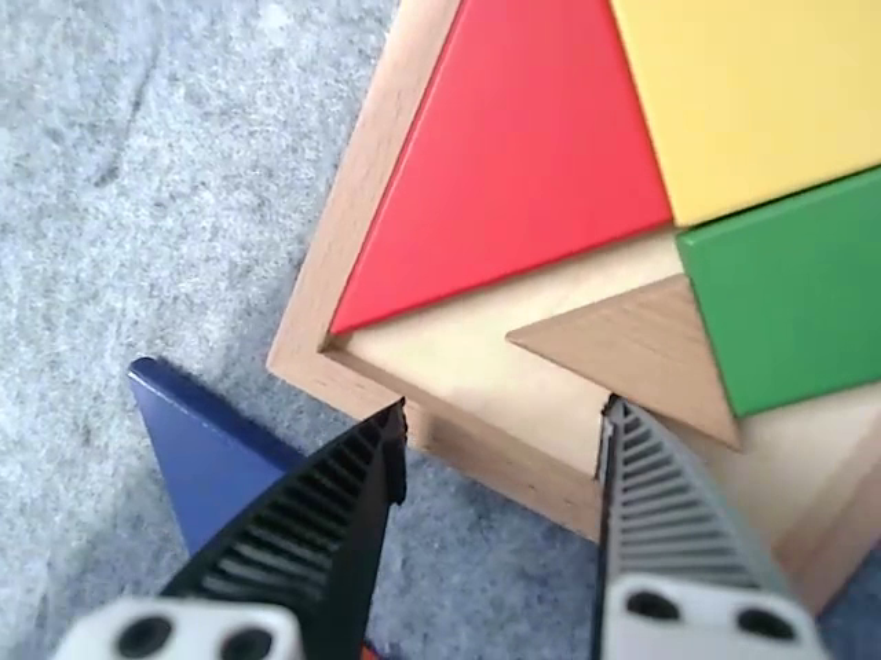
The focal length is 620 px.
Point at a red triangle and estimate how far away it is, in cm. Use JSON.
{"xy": [516, 153], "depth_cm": 11.1}
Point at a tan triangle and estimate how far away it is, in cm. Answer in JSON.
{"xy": [640, 355], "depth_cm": 11.5}
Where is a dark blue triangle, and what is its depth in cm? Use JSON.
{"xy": [208, 446], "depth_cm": 13.9}
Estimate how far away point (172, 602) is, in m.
0.075
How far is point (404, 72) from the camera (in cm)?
11.2
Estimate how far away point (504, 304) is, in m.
0.124
